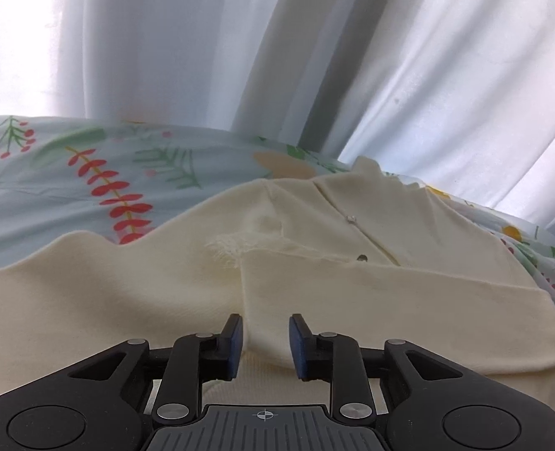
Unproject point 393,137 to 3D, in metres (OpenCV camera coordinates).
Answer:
(0.154, -0.118, 0.382)

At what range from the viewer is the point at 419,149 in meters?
0.399

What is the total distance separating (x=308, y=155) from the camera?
1.172 ft

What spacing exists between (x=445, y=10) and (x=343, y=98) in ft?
0.557

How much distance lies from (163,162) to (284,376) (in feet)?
0.683

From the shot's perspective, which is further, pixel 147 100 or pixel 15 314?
pixel 147 100

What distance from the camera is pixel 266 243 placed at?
22.5 centimetres

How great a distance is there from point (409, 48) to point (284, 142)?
0.192 meters

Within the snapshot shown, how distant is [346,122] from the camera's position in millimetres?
360

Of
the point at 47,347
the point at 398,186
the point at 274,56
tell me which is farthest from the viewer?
the point at 398,186

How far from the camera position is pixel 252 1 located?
0.774 feet

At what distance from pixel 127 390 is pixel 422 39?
0.385 meters

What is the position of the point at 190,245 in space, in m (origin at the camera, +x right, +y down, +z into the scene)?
(-0.063, 0.014, 0.218)

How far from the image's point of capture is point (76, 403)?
51 millimetres

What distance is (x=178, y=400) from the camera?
6.1 cm

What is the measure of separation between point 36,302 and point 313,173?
271 millimetres

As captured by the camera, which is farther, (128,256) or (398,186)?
(398,186)

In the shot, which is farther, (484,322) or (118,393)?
(484,322)

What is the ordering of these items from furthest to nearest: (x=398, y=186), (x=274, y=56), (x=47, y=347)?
(x=398, y=186) > (x=274, y=56) > (x=47, y=347)

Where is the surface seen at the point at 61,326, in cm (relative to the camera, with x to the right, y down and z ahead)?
(-13.3, 6.0, 14.9)

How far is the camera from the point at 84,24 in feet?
0.710

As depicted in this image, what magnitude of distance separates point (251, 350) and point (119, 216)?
0.142m

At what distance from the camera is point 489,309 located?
0.243 metres
